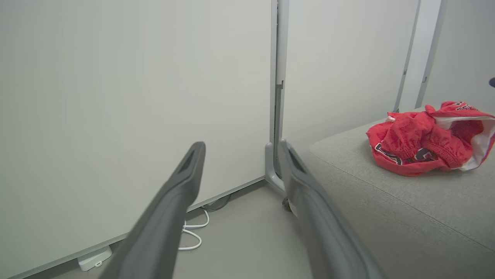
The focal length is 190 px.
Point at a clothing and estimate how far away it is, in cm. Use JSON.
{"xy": [417, 147], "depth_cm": 38.0}
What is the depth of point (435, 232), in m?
0.30
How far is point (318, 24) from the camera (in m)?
0.77
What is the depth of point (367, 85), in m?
1.08
